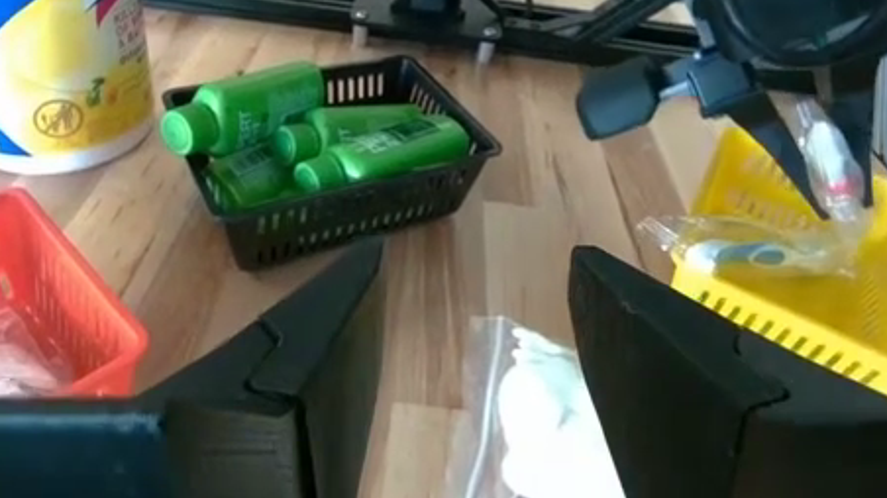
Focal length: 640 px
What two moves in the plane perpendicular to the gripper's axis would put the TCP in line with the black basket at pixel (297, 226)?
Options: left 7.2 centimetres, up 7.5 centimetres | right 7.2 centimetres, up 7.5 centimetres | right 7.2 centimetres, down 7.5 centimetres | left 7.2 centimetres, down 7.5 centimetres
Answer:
left 7.2 centimetres, down 7.5 centimetres
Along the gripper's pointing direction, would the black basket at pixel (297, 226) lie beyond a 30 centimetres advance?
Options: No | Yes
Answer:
No
